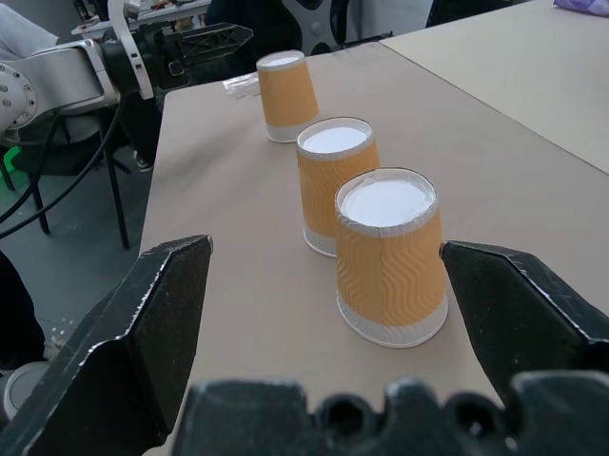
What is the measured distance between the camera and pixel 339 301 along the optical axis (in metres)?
0.246

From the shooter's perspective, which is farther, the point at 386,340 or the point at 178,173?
the point at 178,173

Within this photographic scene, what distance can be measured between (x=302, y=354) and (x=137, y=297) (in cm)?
17.9

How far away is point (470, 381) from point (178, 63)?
0.361 metres

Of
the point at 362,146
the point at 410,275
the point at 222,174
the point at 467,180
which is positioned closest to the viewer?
the point at 410,275

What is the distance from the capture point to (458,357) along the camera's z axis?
0.688ft

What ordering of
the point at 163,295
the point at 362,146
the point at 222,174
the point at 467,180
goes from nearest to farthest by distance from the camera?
the point at 163,295 → the point at 362,146 → the point at 467,180 → the point at 222,174

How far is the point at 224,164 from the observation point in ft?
1.421

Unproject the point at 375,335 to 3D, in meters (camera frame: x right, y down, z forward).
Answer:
(0.044, 0.065, 0.222)

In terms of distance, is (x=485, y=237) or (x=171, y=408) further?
(x=485, y=237)

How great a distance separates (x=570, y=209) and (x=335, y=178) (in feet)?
0.607

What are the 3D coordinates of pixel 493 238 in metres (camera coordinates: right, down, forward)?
(0.140, 0.009, 0.271)

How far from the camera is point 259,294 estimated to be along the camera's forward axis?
270mm

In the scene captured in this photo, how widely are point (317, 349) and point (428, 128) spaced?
29.4 centimetres

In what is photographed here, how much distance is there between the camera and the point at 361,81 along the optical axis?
0.567 m

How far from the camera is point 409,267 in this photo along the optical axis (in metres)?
0.189

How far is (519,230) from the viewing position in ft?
0.899

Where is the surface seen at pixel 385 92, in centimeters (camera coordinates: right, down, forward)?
(11.8, -18.5, 51.8)

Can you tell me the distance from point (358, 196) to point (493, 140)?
250mm

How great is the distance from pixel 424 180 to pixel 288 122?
0.867ft

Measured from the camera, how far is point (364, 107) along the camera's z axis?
48.9cm

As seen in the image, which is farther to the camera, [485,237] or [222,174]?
[222,174]

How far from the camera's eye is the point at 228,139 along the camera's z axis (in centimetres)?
48.6
